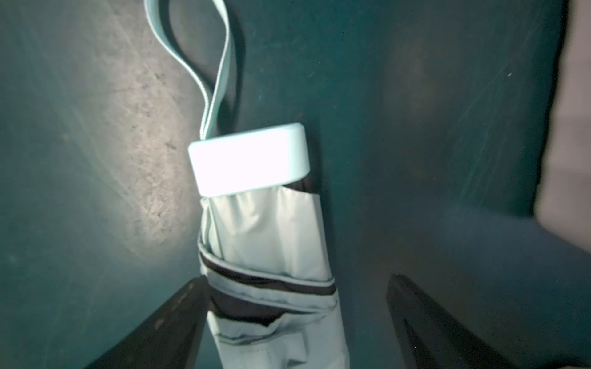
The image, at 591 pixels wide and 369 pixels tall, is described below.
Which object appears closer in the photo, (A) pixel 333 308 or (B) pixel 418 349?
(B) pixel 418 349

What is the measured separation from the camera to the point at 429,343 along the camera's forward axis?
0.230 feet

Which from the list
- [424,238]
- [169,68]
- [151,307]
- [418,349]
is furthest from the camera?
[424,238]

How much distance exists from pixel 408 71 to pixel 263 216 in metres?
0.112

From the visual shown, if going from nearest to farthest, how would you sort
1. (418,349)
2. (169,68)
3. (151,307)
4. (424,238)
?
(418,349) → (169,68) → (151,307) → (424,238)

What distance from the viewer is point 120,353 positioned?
0.056 m

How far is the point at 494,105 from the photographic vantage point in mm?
133

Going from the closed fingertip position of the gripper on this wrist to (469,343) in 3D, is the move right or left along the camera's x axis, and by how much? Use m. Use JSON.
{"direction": "right", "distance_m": 0.048}

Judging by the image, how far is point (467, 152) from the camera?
0.138 m

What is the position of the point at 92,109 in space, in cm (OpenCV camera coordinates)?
(-9.9, -3.0, 10.1)

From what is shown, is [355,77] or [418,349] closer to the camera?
[418,349]

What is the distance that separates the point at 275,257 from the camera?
0.101 m

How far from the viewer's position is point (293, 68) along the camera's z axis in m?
0.111

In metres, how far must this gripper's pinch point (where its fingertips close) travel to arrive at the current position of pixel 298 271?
0.010

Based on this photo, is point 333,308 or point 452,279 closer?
point 333,308

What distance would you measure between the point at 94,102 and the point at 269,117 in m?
0.085

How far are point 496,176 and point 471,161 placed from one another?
0.024m

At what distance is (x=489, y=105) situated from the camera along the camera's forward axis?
133mm

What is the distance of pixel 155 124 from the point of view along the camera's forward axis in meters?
0.106

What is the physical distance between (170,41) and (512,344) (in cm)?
33.8

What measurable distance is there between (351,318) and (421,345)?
0.084m

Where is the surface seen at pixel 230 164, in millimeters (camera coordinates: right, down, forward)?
(-28, -5, 90)

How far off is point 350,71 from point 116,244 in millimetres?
159

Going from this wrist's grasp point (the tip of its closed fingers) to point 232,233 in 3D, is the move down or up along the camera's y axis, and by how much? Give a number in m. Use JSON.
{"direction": "up", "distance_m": 0.026}

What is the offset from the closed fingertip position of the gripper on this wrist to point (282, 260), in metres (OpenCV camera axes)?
(-0.007, -0.012, 0.006)

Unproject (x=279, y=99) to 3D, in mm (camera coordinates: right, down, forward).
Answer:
(-9, -39, 113)

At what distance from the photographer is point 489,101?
0.434 ft
